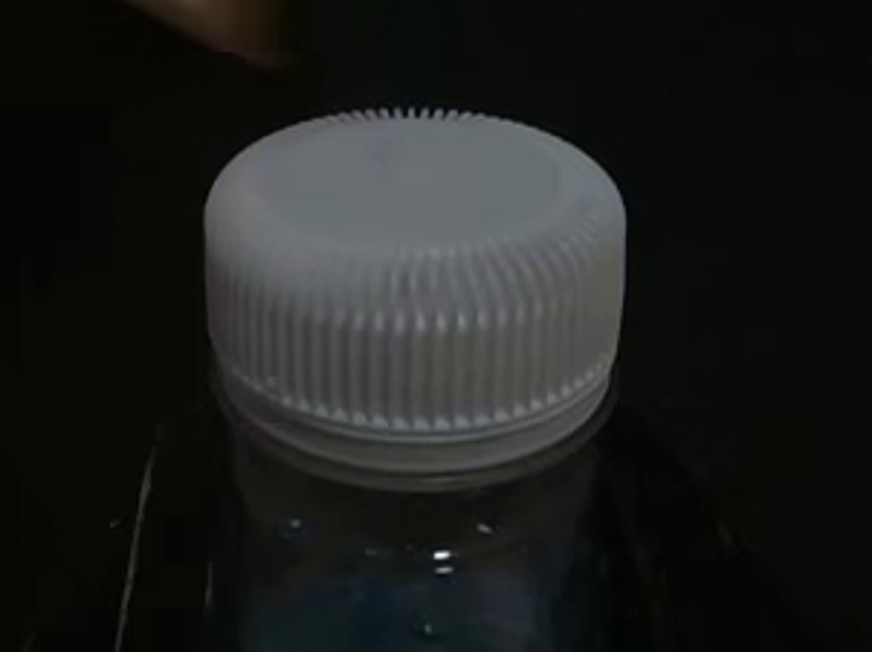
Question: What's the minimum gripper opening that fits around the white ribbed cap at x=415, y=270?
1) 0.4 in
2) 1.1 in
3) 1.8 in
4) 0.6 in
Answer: 2

